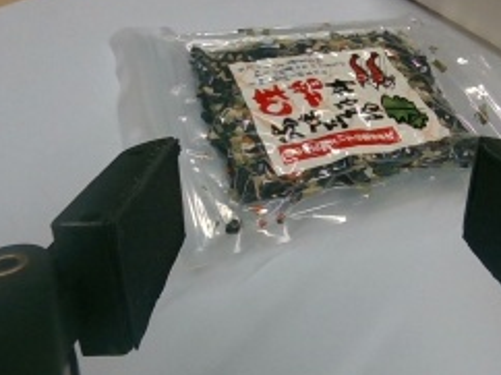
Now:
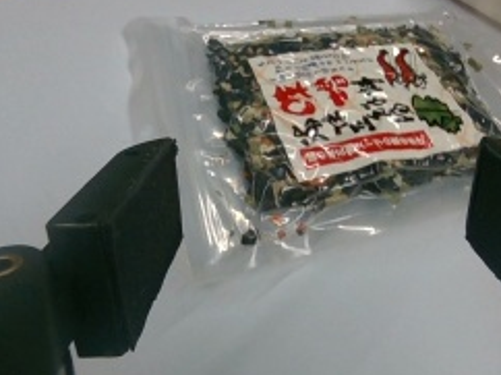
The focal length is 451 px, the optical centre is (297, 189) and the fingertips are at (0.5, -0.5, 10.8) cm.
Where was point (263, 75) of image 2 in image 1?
[243, 79]
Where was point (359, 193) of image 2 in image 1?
[333, 185]
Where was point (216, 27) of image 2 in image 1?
[198, 36]
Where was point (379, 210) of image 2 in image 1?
[352, 199]
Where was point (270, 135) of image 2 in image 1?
[250, 134]
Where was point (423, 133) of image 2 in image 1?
[392, 129]
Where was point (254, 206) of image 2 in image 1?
[237, 199]
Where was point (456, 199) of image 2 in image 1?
[422, 188]
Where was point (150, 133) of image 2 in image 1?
[138, 135]
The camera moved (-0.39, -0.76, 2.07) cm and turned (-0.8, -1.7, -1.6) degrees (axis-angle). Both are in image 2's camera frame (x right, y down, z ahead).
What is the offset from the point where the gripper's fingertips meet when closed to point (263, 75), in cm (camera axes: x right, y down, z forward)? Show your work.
Match in image 1: (243, 79)
Lens distortion: small
Corrected for the turn = (243, 79) rotated by (0.8, 1.7, 1.6) degrees = (260, 71)
Shift in y = 71 - 75 = -4 px, too small to triangulate
Depth by eye ~ 27.5 cm
Right of the camera = (x - centre x) * depth / focal length = (263 - 297) * 27.5 / 451 = -2.1 cm
Down from the camera = (y - centre y) * depth / focal length = (75 - 189) * 27.5 / 451 = -7.0 cm
Offset = (right, down, depth) - fingertips = (-2.1, -7.0, 27.5) - (0.5, -0.5, 10.8) = (-2.6, -6.5, 16.7) cm
Between the fingers? no
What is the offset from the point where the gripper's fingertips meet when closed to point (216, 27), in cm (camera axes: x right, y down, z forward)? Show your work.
Match in image 1: (198, 36)
Lens distortion: small
Corrected for the turn = (198, 36) rotated by (0.8, 1.7, 1.6) degrees = (216, 27)
Shift in x = 216 - 216 = 0 px, too small to triangulate
Depth by eye ~ 30.4 cm
Right of the camera = (x - centre x) * depth / focal length = (216 - 297) * 30.4 / 451 = -5.5 cm
Down from the camera = (y - centre y) * depth / focal length = (27 - 189) * 30.4 / 451 = -10.9 cm
Offset = (right, down, depth) - fingertips = (-5.5, -10.9, 30.4) - (0.5, -0.5, 10.8) = (-6.0, -10.4, 19.6) cm
Between the fingers? no
